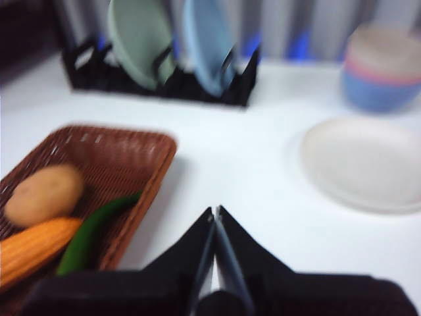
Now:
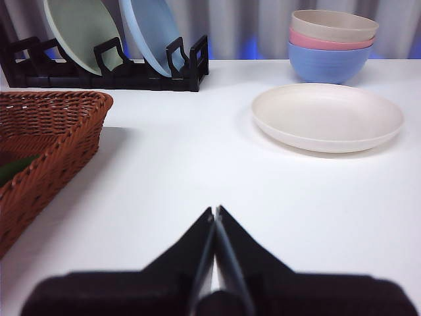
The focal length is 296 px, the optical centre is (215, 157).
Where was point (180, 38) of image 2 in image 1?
[233, 48]
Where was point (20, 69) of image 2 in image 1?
[80, 76]
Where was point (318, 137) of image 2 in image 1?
[368, 184]
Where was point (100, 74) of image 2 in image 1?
[155, 86]
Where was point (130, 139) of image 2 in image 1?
[188, 172]
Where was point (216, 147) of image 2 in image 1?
[267, 188]
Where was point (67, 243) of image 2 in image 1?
hidden
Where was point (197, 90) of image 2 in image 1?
[247, 107]
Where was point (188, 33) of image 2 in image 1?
[237, 34]
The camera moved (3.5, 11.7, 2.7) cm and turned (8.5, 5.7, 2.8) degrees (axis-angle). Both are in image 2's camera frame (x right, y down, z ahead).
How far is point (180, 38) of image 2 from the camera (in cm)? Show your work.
Same point in image 1: (233, 48)
Lens distortion: small
With the camera's turn undone = (233, 48) rotated by (-8.5, -5.7, -2.8) degrees = (199, 96)
Shift in y = 96 - 38 = 58 px
Pixels from centre = 96 - 157 = -61 px
Depth = (focal length · move down - pixels from centre · move ahead) / shift = (296 · 11.7 - (-61) · 2.7) / 58 = (3463.2 - (-164.7)) / 58 = 3627.9 / 58 = 62.6 cm
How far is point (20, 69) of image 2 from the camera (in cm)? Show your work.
Same point in image 1: (80, 76)
Lens distortion: small
With the camera's turn undone = (80, 76) rotated by (-8.5, -5.7, -2.8) degrees = (44, 126)
Shift in y = 126 - 69 = 57 px
Pixels from centre = 126 - 157 = -31 px
Depth = (focal length · move down - pixels from centre · move ahead) / shift = (296 · 11.7 - (-31) · 2.7) / 57 = (3463.2 - (-83.7)) / 57 = 3546.9 / 57 = 62.2 cm
